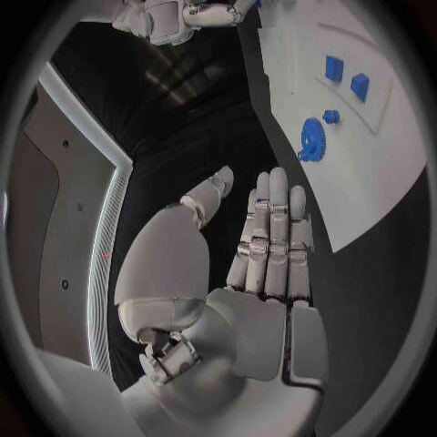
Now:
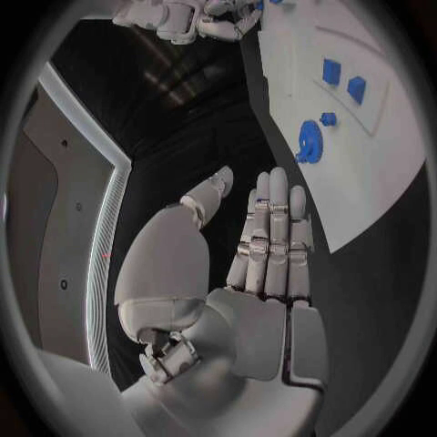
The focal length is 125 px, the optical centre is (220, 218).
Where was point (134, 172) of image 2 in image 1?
[135, 172]
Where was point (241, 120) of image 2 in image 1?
[242, 120]
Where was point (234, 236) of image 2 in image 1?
[234, 236]
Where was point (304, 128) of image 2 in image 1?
[306, 126]
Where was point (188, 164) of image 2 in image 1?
[189, 164]
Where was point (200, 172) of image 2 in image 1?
[201, 172]
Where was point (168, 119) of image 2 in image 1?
[169, 119]
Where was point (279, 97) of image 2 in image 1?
[280, 96]
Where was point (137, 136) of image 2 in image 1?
[137, 136]
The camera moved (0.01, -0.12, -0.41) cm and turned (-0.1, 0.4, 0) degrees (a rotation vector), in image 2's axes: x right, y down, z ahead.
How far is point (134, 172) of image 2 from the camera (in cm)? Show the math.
Match in image 1: (135, 172)
Lens distortion: too large to triangulate
Depth ≈ 136.4 cm
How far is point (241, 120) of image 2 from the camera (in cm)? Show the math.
Match in image 1: (242, 120)
Lens distortion: too large to triangulate
Depth ≈ 109.8 cm
